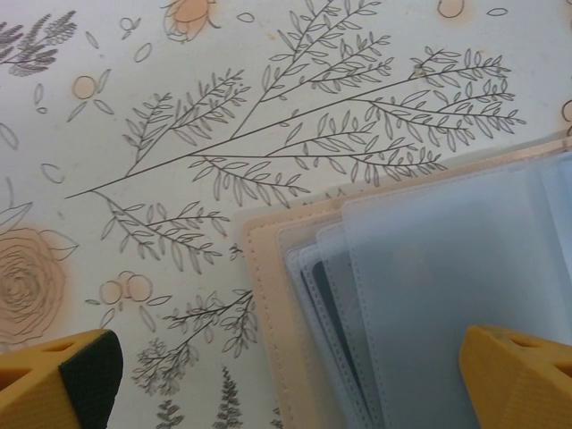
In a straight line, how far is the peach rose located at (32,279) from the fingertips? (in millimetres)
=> ~99 millimetres
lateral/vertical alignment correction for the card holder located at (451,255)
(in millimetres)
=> right by 49 millimetres, up by 16 millimetres
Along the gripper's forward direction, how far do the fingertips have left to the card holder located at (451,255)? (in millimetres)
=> ~21 millimetres
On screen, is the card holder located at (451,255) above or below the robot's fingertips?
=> above
